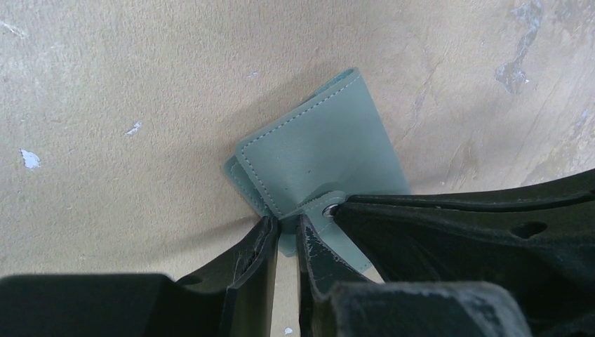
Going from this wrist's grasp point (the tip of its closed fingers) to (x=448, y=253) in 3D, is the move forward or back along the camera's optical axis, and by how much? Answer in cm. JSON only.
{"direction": "back", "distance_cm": 3.8}

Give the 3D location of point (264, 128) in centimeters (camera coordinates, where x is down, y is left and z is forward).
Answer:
(-1.9, 1.7, 13.5)

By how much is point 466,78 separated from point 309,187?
127 mm

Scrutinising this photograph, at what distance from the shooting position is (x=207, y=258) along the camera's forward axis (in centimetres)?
15.4

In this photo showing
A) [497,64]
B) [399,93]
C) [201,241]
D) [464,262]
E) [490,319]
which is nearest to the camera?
[490,319]

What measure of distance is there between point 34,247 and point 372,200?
144 millimetres

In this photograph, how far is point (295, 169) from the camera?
142mm

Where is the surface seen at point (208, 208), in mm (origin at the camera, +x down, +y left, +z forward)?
(18, 45, 146)

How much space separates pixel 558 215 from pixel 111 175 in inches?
6.34

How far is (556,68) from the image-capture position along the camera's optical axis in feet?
0.728

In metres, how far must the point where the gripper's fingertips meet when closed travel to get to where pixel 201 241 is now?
0.044

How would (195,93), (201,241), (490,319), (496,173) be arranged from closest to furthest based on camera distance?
(490,319) < (195,93) < (201,241) < (496,173)

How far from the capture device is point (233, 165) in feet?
0.467

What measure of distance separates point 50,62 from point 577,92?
1.121ft

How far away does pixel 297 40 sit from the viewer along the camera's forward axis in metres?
0.139

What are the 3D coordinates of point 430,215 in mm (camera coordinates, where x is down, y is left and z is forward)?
(17, -49, 115)

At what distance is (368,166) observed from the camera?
159 mm

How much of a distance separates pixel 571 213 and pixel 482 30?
0.138m

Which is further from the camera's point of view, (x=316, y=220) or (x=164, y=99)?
(x=316, y=220)

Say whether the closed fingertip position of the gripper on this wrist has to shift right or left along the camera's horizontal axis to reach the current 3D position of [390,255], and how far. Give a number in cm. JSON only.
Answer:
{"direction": "right", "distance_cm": 4.6}

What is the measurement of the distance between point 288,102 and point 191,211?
0.070m

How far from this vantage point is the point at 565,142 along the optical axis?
0.258 metres

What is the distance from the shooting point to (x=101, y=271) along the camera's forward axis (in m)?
0.135

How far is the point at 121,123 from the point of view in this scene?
0.120 m

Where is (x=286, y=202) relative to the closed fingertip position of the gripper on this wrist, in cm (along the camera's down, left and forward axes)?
(-1.0, 0.0, -0.3)

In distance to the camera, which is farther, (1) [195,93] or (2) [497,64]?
(2) [497,64]

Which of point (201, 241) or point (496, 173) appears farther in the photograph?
point (496, 173)
